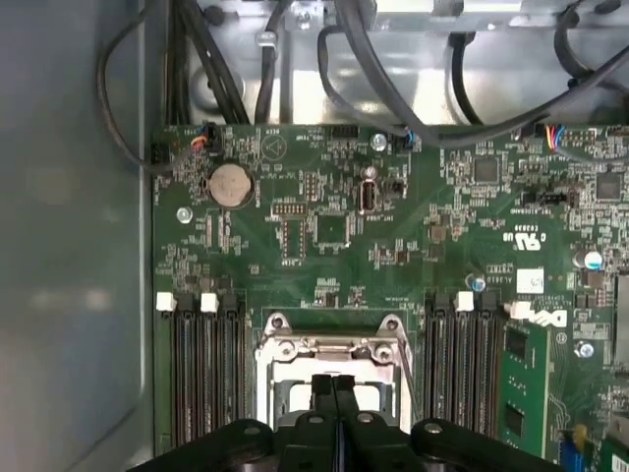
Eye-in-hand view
Compute the depth of the green board at (324, 266) in camera coordinates. Answer in cm. Roughly is fine. 19
Let me know the depth of point (132, 299). Answer in cm. Roughly is fine. 18
what is distance of point (604, 402) to the camera
Answer in cm. Roughly is fine. 19
Depth estimate for point (395, 188), please. Answer in cm. Roughly is fine. 19
